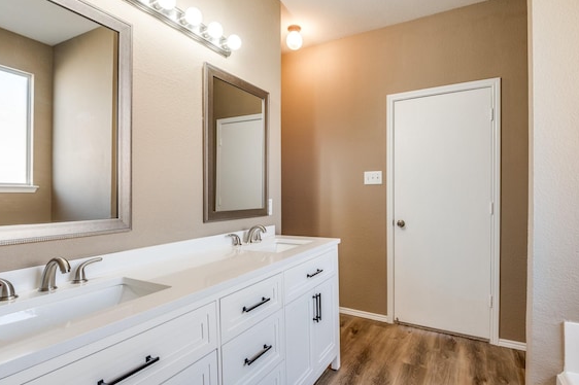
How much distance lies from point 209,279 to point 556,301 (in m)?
1.20

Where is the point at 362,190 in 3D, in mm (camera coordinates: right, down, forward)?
(657, -11, 2790)

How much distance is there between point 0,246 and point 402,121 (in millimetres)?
2545

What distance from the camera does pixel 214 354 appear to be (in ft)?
3.48

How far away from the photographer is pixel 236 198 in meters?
1.94

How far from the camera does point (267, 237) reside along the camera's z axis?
214 cm

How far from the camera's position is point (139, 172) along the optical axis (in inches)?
54.9

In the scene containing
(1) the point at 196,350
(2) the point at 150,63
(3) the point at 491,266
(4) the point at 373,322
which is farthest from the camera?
(4) the point at 373,322

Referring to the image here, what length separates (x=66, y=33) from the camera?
3.90ft

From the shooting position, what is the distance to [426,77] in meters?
2.50

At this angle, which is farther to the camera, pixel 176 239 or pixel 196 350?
pixel 176 239

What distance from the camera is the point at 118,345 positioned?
0.79m

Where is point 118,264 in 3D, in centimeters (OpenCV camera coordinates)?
(-69, 29, 129)

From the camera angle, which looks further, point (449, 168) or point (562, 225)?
point (449, 168)

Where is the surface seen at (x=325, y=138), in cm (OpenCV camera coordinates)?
(34, -51, 297)

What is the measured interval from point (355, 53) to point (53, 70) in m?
2.35

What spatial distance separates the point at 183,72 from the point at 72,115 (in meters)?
0.60

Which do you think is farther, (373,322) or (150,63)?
(373,322)

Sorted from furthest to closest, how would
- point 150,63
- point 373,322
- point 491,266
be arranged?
point 373,322 → point 491,266 → point 150,63

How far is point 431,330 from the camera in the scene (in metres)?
2.48

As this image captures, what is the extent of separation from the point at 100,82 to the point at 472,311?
2.74 m

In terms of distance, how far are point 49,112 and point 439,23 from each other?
2.64 meters

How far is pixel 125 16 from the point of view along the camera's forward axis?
136cm
